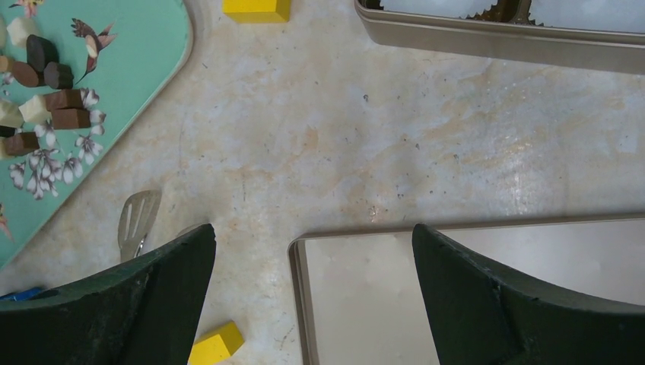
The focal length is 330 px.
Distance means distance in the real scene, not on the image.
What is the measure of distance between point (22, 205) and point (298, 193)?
36.9 centimetres

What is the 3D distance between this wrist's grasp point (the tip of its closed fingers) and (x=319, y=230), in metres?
0.142

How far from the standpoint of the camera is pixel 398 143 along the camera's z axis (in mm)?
261

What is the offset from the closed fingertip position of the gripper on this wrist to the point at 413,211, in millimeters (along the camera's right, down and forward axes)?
(76, 1, 114)

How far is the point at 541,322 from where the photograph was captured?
0.207 feet

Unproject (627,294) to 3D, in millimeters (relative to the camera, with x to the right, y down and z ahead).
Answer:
(208, 75, 222)

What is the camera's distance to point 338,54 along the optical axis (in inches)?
10.57

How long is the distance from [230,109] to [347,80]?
0.113 metres

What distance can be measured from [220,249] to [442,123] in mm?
233

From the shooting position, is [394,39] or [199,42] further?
[199,42]

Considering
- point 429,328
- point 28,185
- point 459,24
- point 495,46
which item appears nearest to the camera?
point 459,24

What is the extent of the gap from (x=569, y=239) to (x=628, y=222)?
0.036 metres

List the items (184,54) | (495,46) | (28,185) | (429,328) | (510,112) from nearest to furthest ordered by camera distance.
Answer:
(495,46) < (510,112) < (429,328) < (184,54) < (28,185)

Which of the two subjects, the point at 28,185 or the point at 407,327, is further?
the point at 28,185

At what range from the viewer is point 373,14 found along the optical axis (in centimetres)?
20.5

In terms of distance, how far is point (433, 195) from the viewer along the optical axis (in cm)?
25.7

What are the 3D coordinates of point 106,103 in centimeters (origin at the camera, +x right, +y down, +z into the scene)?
(-22.8, -8.5, 34.4)

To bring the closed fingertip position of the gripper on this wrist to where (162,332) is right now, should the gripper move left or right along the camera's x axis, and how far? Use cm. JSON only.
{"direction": "left", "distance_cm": 4.4}

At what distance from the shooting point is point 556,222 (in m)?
0.227

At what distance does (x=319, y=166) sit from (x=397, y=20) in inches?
5.04

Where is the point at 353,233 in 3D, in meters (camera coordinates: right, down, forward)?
(0.026, 0.041, 0.279)

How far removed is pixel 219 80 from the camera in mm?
305

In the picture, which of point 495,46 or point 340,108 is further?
point 340,108

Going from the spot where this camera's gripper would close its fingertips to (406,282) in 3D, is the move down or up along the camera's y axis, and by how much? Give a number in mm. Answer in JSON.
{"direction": "down", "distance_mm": 60}

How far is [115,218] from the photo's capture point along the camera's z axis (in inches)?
14.30

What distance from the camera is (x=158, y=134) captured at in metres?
0.333

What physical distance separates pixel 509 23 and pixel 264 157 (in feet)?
0.680
